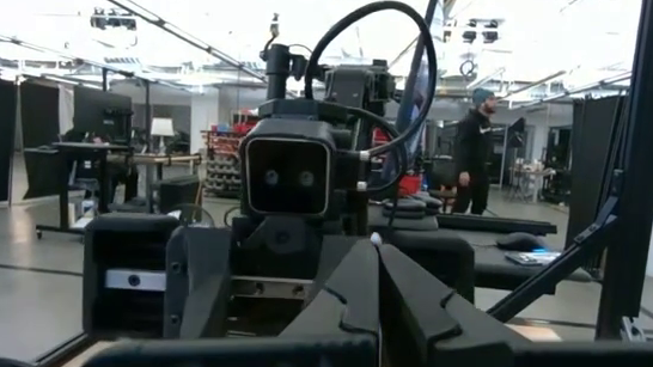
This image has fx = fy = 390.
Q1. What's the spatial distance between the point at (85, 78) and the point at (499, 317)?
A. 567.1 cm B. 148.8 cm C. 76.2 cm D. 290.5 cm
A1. A

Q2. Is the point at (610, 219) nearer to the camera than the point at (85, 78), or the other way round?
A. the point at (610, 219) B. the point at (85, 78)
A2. A

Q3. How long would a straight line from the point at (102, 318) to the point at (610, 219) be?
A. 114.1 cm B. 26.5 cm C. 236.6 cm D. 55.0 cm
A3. D

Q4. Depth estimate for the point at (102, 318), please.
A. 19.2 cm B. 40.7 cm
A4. A

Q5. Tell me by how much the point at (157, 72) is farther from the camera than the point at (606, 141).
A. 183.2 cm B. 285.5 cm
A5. A

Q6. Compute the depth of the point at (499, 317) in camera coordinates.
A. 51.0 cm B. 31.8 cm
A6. A

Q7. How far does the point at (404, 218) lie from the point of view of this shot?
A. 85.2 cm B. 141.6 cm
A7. A

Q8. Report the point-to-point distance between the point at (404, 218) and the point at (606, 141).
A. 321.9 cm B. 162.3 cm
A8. A

